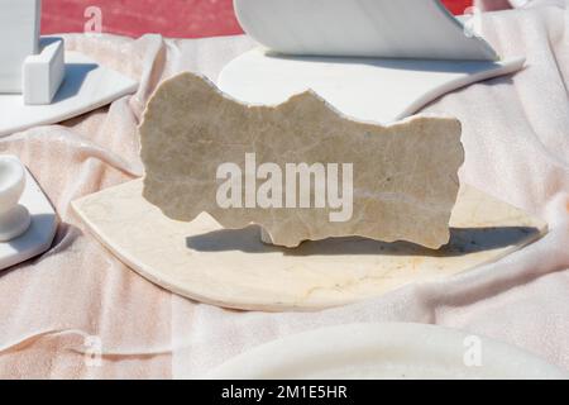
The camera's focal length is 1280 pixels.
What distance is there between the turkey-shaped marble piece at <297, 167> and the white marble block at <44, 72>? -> 11.1 in
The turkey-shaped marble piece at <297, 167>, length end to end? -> 7.2 in
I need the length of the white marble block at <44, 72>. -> 2.0 in
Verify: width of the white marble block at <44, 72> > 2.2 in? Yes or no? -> no
